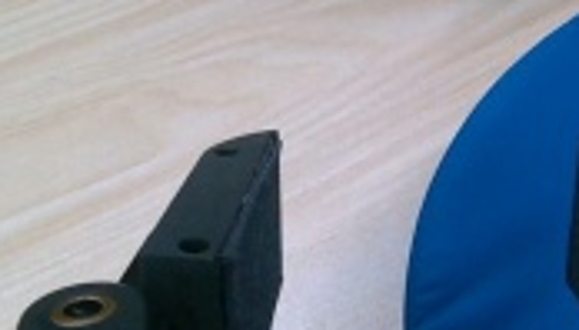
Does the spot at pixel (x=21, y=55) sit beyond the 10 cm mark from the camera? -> Yes
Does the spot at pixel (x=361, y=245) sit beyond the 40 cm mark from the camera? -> No
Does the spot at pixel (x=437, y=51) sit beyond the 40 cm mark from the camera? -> No
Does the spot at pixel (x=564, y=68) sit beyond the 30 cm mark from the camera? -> No
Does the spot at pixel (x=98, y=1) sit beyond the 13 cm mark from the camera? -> Yes
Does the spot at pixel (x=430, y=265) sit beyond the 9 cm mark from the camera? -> Yes
